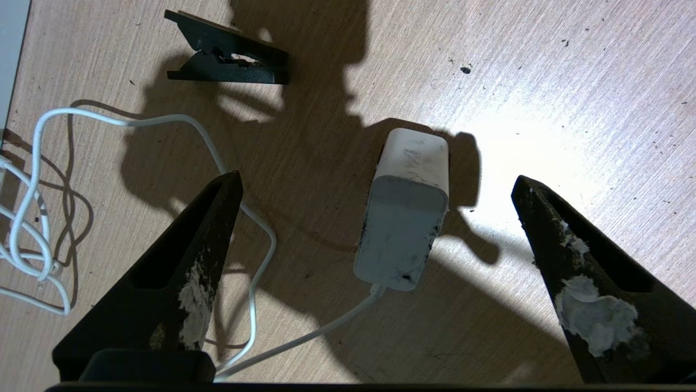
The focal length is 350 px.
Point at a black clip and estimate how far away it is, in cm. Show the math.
Position in the image: (228, 57)
Edges: (225, 82), (227, 27)
Size in the image = sqrt((227 - 225)**2 + (82 - 27)**2) = 55 px
Physical size ~ 2.9 cm
Depth = focal length * physical size / size in the image = 350 * 2.9 / 55 = 18.5 cm
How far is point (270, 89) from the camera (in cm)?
20.6
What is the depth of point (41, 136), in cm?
23.9
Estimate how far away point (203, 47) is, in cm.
19.4
